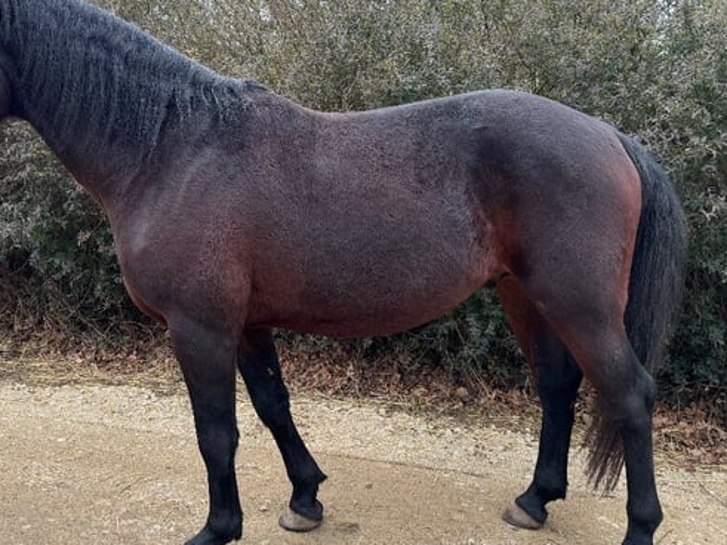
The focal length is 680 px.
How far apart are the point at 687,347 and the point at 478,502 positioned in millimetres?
1919

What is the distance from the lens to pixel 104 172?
2.39 metres

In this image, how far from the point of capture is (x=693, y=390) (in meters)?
4.29

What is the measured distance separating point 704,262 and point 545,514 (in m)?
1.82

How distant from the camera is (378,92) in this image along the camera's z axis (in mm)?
4365

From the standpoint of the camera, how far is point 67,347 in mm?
5305

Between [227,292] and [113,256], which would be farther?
[113,256]

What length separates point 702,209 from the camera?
12.8ft

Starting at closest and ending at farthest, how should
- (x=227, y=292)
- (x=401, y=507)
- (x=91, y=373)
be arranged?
(x=227, y=292), (x=401, y=507), (x=91, y=373)

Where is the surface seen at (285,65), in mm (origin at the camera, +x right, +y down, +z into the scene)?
(-571, -1503, 4807)

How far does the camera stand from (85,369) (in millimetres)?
4994

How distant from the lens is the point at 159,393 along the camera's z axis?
457 cm

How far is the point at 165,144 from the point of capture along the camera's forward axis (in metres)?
2.34

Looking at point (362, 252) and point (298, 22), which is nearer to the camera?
point (362, 252)

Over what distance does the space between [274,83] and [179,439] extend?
2.52m

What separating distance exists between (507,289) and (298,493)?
121cm

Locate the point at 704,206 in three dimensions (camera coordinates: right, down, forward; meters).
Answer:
(1.87, -0.37, 3.88)

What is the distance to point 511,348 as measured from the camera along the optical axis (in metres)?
4.51

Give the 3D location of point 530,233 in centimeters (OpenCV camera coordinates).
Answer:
(58, -14, 239)

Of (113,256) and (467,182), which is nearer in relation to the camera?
(467,182)

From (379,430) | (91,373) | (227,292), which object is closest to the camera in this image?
(227,292)

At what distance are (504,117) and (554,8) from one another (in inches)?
93.9

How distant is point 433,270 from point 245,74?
3.07 m
